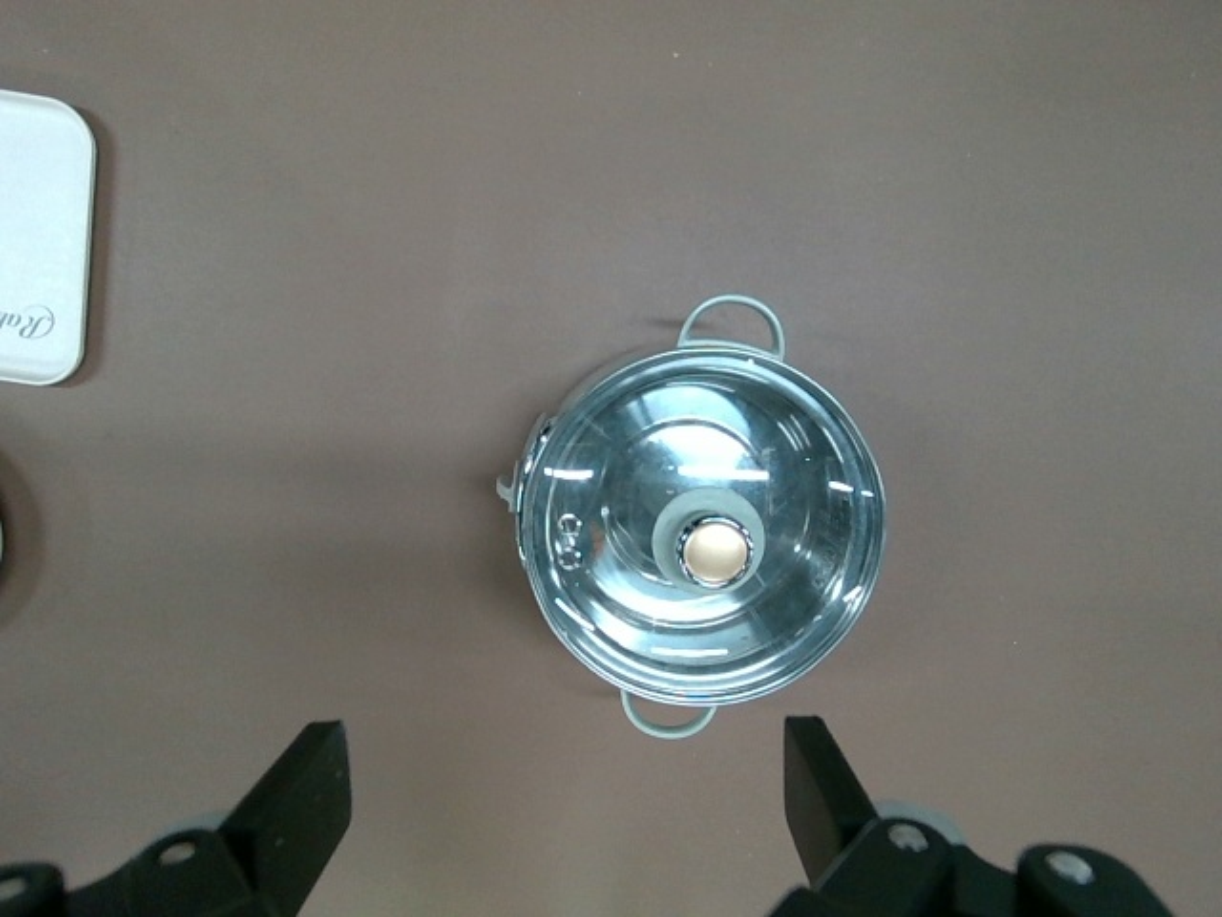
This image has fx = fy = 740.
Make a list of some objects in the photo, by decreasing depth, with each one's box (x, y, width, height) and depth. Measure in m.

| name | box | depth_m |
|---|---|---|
| white plastic box | [0, 90, 95, 296] | 0.574 |
| silver pot with lid | [498, 296, 386, 441] | 0.427 |

